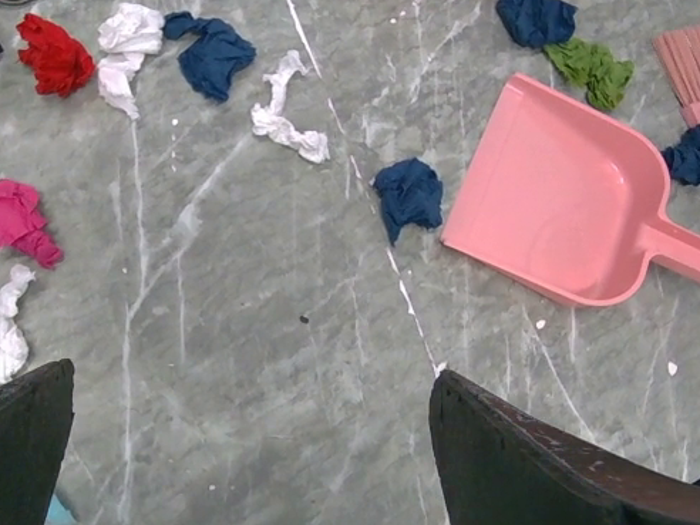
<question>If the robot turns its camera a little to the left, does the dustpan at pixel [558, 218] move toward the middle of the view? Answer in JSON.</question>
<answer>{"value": "no"}</answer>
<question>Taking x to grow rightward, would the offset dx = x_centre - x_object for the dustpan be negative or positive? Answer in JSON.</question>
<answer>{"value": "negative"}</answer>
